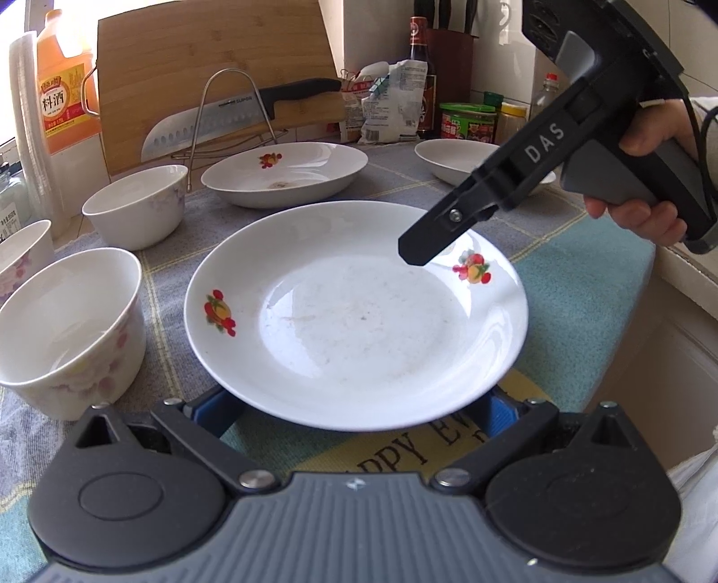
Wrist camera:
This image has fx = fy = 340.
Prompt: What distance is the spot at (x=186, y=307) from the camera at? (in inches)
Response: 5.9

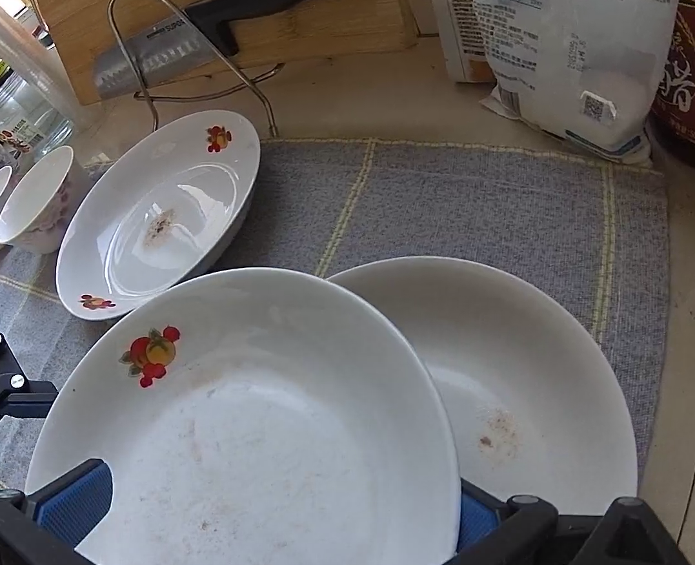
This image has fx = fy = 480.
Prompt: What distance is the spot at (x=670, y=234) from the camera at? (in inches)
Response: 7.9

